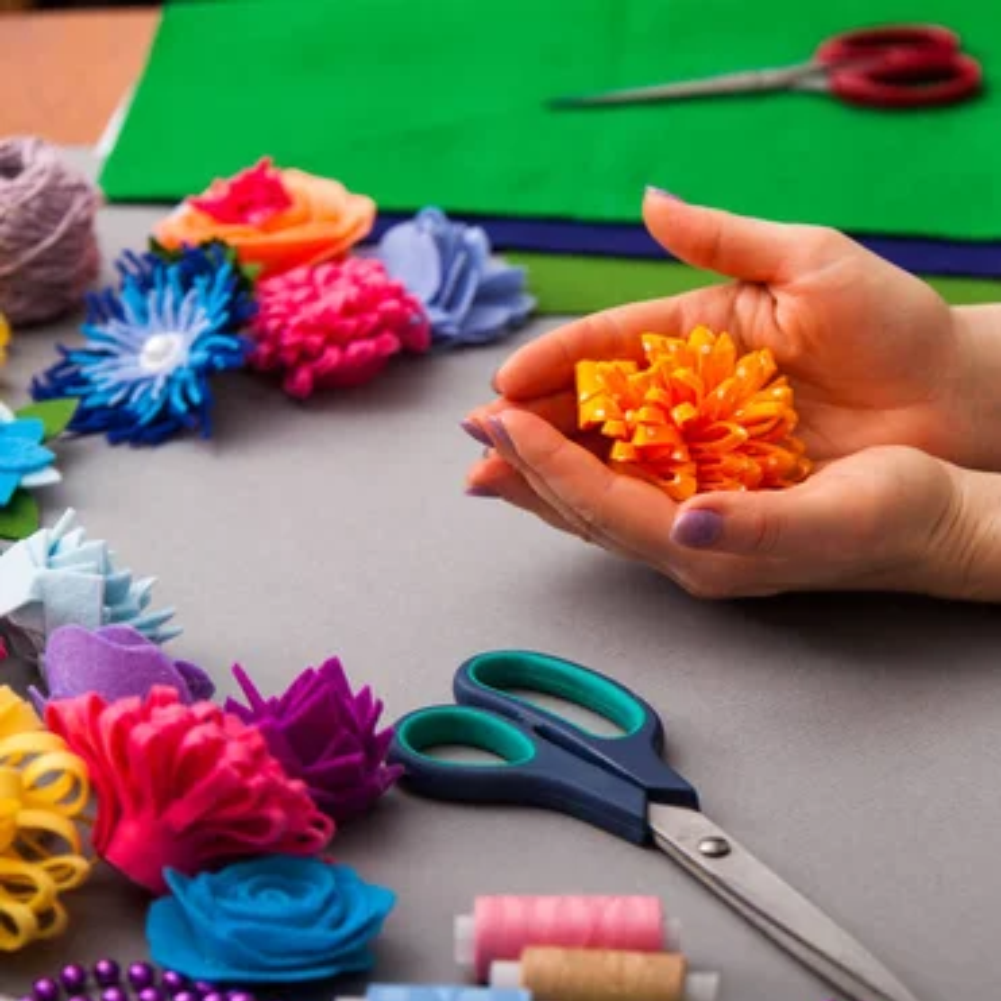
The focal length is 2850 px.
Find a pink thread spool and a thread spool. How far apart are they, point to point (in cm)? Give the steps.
Pink thread spool: pixel (559, 926), depth ~ 79.1 cm
Thread spool: pixel (608, 980), depth ~ 77.7 cm
Difference in the image plane ~ 1.9 cm
Depth difference = 79.1 - 77.7 = 1.4 cm
Distance = sqrt(difference in the image plane**2 + depth difference**2) = sqrt(1.9**2 + 1.4**2) = 2.4 cm
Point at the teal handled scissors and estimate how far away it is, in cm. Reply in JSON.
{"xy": [621, 802], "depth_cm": 84.1}
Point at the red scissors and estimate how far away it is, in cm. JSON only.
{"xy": [843, 74], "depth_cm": 130.7}
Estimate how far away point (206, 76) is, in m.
1.315
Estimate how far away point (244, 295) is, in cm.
108.3
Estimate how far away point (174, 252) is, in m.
1.098
